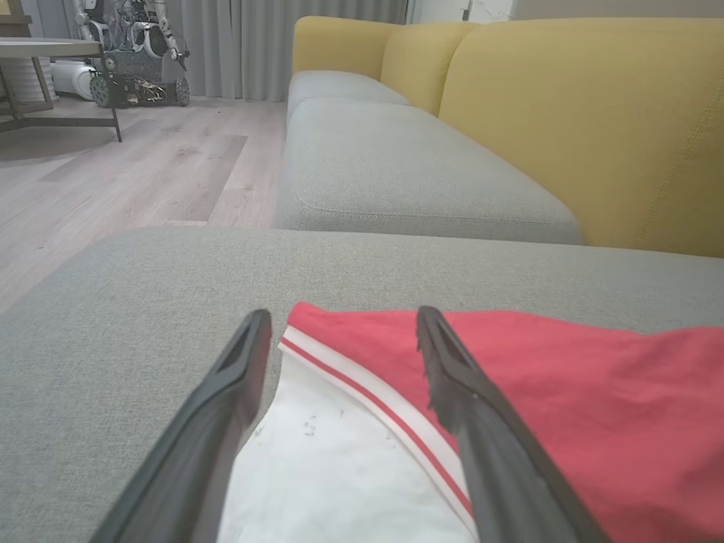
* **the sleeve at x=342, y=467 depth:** 8 inches
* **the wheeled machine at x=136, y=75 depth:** 105 inches
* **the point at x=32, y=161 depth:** 60 inches
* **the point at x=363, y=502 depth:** 7 inches
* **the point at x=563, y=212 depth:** 28 inches
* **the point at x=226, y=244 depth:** 16 inches
